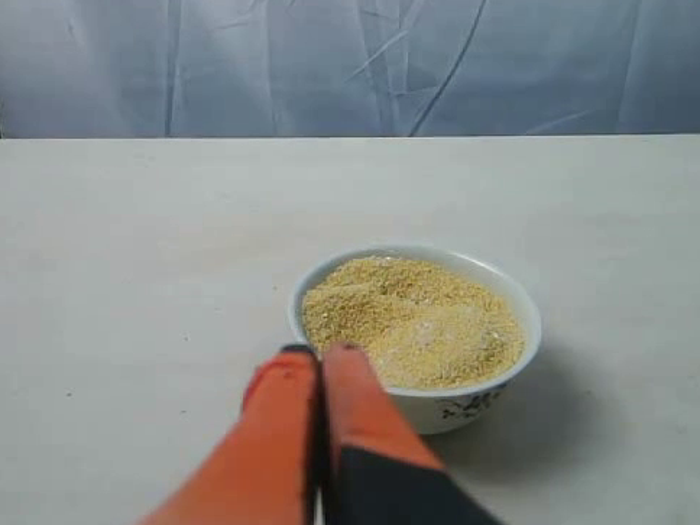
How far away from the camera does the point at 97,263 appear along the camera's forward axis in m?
0.504

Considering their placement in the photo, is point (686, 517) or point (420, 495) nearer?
point (420, 495)

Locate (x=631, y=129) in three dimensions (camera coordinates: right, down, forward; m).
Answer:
(0.333, -0.159, 0.857)

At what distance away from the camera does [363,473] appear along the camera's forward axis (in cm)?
8.1

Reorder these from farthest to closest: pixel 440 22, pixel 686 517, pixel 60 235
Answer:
pixel 440 22 → pixel 60 235 → pixel 686 517

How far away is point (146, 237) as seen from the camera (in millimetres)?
533

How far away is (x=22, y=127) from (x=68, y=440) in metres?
0.565

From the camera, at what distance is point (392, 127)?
0.856 metres

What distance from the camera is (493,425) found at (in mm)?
384

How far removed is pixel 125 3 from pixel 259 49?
5.99 inches

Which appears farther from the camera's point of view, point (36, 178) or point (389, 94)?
point (389, 94)

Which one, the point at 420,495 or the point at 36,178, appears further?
the point at 36,178

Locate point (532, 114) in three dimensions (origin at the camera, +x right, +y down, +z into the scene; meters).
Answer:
(0.217, -0.176, 0.850)

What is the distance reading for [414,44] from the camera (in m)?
0.800

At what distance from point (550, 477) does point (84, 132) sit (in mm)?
670

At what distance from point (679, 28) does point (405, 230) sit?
0.463m

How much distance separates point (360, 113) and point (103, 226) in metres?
0.388

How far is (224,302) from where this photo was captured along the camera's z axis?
1.533ft

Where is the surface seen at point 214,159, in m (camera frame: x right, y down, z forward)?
(-0.126, -0.095, 0.652)

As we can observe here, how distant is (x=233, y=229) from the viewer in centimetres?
54.7

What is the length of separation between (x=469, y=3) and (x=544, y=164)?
23.9 centimetres

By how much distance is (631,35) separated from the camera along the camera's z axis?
31.28 inches

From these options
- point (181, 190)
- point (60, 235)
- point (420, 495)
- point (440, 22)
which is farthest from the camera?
point (440, 22)
